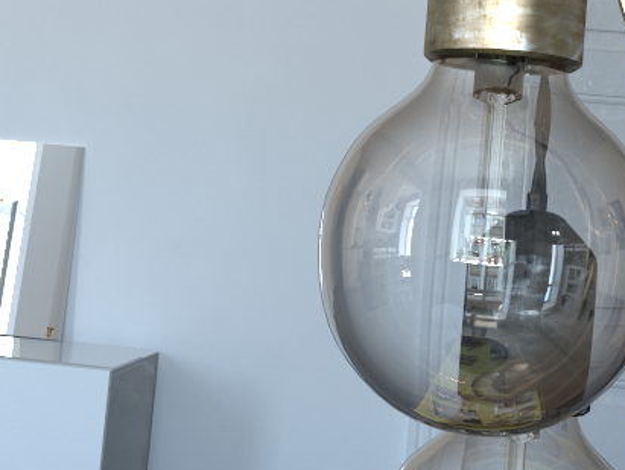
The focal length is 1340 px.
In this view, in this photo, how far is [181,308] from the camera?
137 inches

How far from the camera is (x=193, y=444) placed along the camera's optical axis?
11.4 feet

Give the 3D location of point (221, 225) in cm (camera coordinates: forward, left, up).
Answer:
(348, 24, 3)

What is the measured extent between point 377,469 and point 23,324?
976 mm

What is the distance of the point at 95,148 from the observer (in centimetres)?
351

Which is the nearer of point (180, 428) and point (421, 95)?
point (421, 95)

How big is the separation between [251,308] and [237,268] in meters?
0.11

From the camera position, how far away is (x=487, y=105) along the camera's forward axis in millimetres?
276

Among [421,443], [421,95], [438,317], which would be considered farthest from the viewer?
[421,443]

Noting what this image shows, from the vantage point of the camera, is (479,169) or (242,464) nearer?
(479,169)

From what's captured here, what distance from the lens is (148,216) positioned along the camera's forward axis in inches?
138

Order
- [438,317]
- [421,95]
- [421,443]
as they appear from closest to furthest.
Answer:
[438,317], [421,95], [421,443]

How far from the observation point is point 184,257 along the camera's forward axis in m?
3.49

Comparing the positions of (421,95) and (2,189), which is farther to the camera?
(2,189)

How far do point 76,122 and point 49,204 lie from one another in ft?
0.75

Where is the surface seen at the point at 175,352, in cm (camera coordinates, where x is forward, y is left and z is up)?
(349, 35, -30)

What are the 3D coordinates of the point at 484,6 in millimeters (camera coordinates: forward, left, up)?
(284, -37, 49)

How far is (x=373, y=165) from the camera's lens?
28 centimetres

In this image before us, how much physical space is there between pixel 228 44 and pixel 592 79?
3.11ft

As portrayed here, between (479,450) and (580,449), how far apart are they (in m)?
0.03

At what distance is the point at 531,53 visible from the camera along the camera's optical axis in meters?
0.28

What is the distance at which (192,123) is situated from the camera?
3.49 m

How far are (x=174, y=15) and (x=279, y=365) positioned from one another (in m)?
0.95
